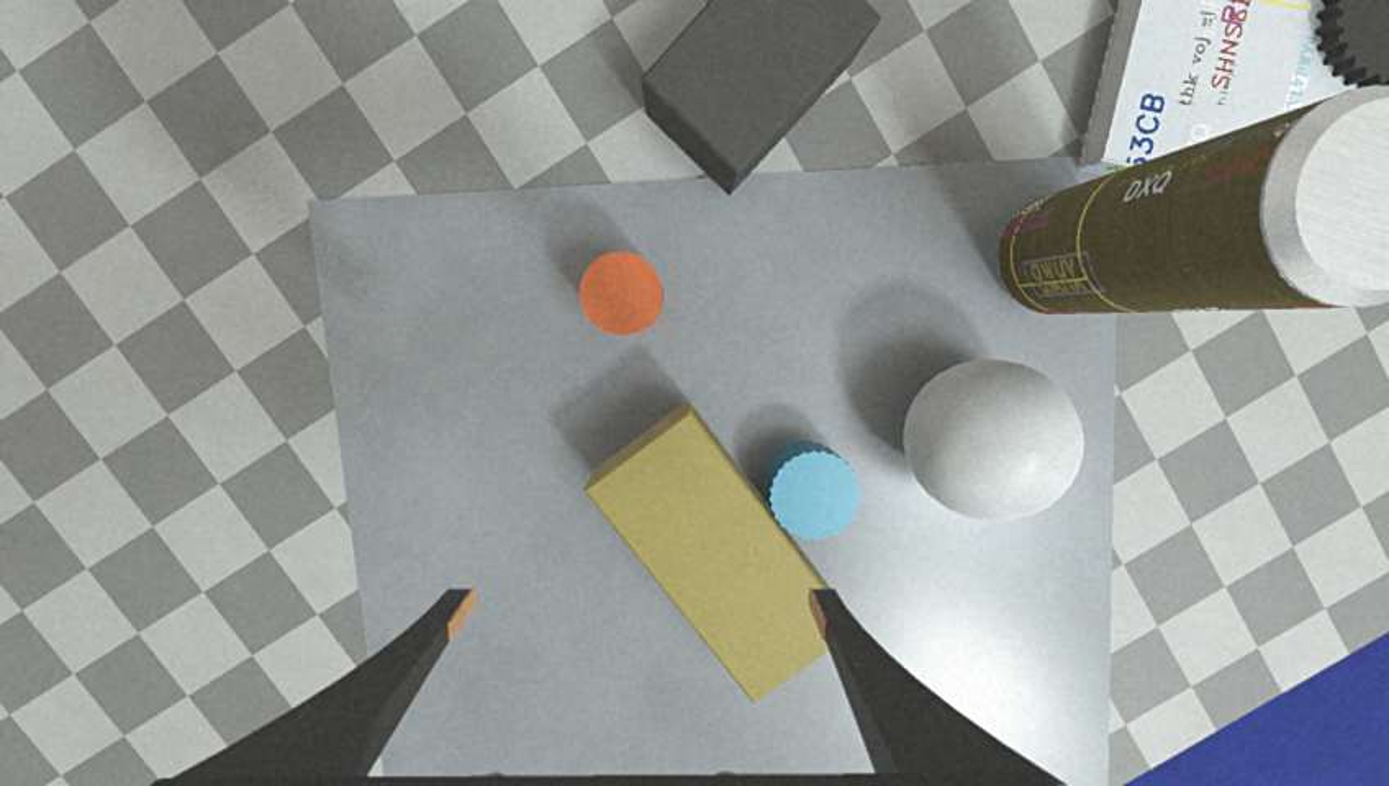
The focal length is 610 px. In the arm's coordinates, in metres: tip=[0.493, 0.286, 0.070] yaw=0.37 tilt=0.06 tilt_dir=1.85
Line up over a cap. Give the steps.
Cap: pixel (811, 490)
Spot straight below the gripper: (654, 505)
Offset right in the picture ≈ 0.067 m
Offset up in the picture ≈ 0.003 m
Picture right, in the arm's axes = (cos(yaw), sin(yaw)) = (cos(0.37), sin(0.37)) = (0.932, 0.362)
Picture up, in the arm's axes = (-sin(yaw), cos(yaw)) = (-0.362, 0.932)
Move = offset right × picture right + offset up × picture up = 0.067 × (0.932, 0.362) + 0.003 × (-0.362, 0.932) = (0.061, 0.027) m
Goal = tip + move = (0.493, 0.286) + (0.061, 0.027) = (0.554, 0.313) m
Length of the move = √(0.061² + 0.027²) = 0.067 m
Already lined up (within 0.02 m)? 0.067 ≥ 0.02, so no
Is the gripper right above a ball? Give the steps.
Ball: pixel (993, 439)
Spot straight below the gripper: (654, 505)
Offset right in the picture ≈ 0.124 m
Offset up in the picture ≈ 0.033 m
Picture right, in the arm's axes = (cos(yaw), sin(yaw)) = (cos(0.37), sin(0.37)) = (0.932, 0.362)
Picture up, in the arm's axes = (-sin(yaw), cos(yaw)) = (-0.362, 0.932)
Move = offset right × picture right + offset up × picture up = 0.124 × (0.932, 0.362) + 0.033 × (-0.362, 0.932) = (0.104, 0.076) m
Goal = tip + move = (0.493, 0.286) + (0.104, 0.076) = (0.597, 0.362) m
Length of the move = √(0.104² + 0.076²) = 0.129 m
Lined up (within 0.02 m)? 0.129 ≥ 0.02, so no
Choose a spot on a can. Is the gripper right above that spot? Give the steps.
Can: pixel (1221, 223)
Spot straight below the gripper: (654, 505)
Offset right in the picture ≈ 0.152 m
Offset up in the picture ≈ 0.102 m
Picture right, in the arm's axes = (cos(yaw), sin(yaw)) = (cos(0.37), sin(0.37)) = (0.932, 0.362)
Picture up, in the arm's axes = (-sin(yaw), cos(yaw)) = (-0.362, 0.932)
Move = offset right × picture right + offset up × picture up = 0.152 × (0.932, 0.362) + 0.102 × (-0.362, 0.932) = (0.105, 0.150) m
Goal = tip + move = (0.493, 0.286) + (0.105, 0.150) = (0.598, 0.436) m
Length of the move = √(0.105² + 0.150²) = 0.183 m
Lined up (within 0.02 m)? 0.183 ≥ 0.02, so no
